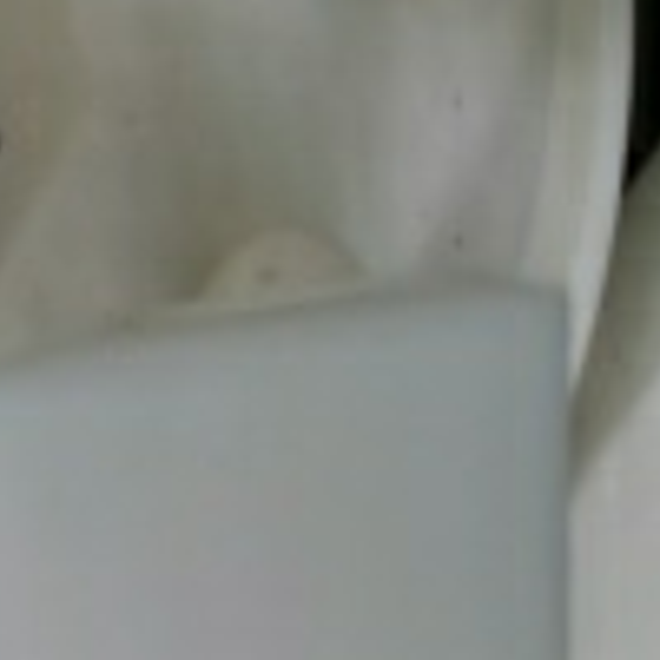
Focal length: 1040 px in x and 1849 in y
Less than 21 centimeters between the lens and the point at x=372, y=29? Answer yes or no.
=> Yes
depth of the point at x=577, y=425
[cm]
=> The point at x=577, y=425 sits about 13.3 centimeters away.
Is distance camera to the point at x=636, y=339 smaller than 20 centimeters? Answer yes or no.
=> Yes
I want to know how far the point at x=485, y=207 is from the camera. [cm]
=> Roughly 14.1 centimeters from the viewpoint.
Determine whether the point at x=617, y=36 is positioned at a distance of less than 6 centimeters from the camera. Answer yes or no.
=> No
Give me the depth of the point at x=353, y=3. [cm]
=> About 13.9 centimeters.
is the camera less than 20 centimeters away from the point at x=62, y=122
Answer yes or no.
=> Yes
